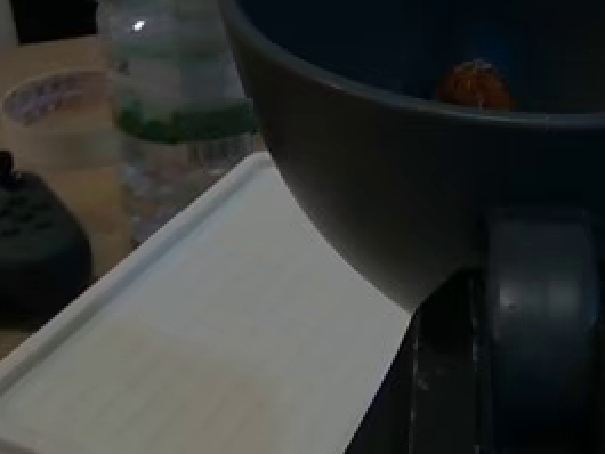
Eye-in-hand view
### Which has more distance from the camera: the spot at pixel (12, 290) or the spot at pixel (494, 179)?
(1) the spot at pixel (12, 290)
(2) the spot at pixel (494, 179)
1

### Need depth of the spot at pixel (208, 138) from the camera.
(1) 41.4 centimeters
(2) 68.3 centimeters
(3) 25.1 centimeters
1

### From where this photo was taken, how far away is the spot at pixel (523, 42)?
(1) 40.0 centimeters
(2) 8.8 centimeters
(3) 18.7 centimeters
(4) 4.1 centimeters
3

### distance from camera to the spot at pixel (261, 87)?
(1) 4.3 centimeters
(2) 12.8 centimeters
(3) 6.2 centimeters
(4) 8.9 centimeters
2

